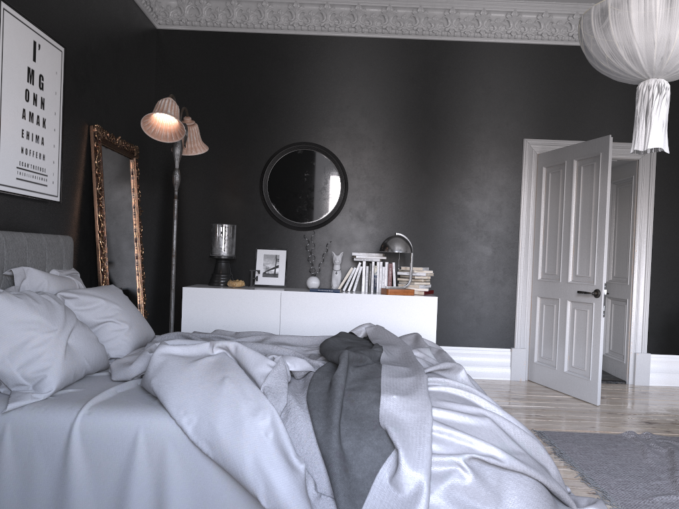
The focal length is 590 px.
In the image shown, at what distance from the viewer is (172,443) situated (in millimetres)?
2326

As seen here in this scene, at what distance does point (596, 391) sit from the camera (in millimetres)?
5175

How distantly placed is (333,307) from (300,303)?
31cm

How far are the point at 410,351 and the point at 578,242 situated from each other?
2.95 metres

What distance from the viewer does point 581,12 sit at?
19.8 feet

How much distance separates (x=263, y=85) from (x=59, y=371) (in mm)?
4314

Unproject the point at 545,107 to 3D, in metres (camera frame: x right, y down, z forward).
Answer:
(2.15, -1.66, 6.15)

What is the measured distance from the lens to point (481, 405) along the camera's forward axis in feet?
8.41

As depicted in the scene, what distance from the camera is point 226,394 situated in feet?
7.82

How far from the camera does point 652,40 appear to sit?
2912mm

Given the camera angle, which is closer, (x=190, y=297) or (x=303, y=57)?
(x=190, y=297)

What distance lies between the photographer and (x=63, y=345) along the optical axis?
2.62 m

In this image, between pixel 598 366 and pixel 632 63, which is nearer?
pixel 632 63

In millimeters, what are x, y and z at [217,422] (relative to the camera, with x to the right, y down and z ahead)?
(-478, 610, 2295)

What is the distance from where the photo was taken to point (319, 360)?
9.48 ft

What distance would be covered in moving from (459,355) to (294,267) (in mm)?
1964

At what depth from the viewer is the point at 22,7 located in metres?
3.59

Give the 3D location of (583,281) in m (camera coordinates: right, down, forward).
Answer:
(2.25, 0.14, 5.41)

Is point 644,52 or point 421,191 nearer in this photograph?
point 644,52

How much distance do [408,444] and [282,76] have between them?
484cm

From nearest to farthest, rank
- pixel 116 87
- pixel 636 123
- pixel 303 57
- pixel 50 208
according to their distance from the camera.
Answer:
pixel 636 123 → pixel 50 208 → pixel 116 87 → pixel 303 57

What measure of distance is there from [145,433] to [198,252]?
157 inches

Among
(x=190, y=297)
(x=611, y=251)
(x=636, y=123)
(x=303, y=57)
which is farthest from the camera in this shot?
(x=611, y=251)
